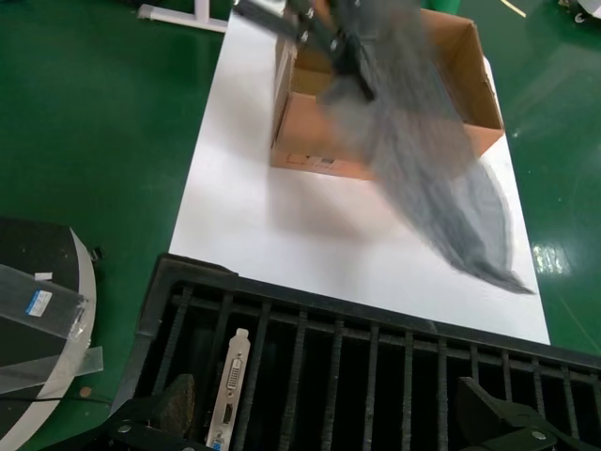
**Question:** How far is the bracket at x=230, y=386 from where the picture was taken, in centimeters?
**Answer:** 34.7 cm

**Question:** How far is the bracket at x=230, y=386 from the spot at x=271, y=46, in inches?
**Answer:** 24.8 in

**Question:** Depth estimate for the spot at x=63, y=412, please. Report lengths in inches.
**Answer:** 37.7 in

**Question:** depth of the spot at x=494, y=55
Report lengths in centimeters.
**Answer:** 216.7 cm

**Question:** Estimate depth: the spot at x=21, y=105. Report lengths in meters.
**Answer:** 1.318 m

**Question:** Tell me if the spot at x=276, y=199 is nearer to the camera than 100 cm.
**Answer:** yep

